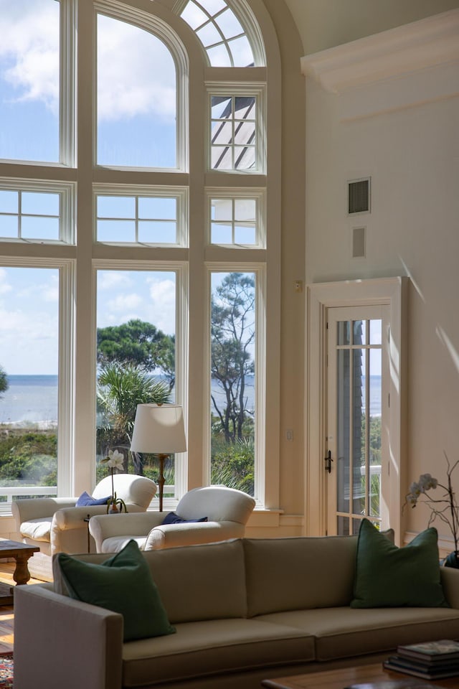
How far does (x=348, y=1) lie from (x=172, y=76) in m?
1.75

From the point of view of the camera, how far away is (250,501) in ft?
20.9

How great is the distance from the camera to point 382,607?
178 inches

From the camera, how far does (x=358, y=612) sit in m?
4.41

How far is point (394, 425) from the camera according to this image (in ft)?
23.2

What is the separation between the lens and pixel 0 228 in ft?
25.3

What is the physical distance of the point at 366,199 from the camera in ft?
24.2

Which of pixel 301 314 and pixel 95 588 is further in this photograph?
pixel 301 314

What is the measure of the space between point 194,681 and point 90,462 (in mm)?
4216

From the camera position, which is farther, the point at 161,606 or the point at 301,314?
the point at 301,314

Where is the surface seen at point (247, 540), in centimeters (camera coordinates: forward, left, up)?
(453, -9, -102)

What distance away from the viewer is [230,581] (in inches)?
171

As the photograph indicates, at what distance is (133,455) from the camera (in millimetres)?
7961

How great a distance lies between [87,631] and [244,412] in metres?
4.57

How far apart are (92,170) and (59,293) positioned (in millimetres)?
1140

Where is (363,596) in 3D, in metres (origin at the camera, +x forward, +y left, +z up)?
(4.55, -0.70, -1.32)

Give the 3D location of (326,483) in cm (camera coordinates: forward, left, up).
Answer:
(764, -86, -122)

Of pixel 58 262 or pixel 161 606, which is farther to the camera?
pixel 58 262

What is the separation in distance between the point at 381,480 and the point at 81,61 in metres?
4.53

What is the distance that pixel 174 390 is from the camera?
26.2 feet

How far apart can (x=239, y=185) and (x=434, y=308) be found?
2.22 meters
